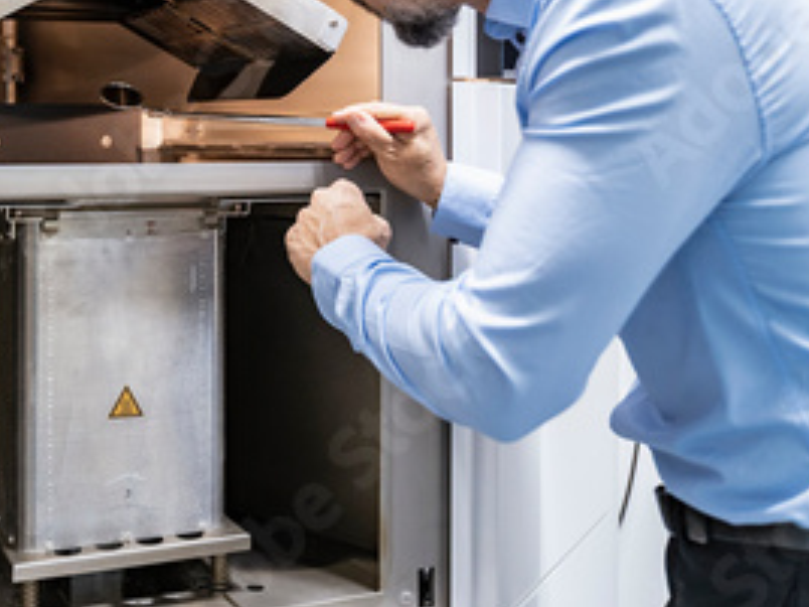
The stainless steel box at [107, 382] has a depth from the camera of 1748 millimetres.
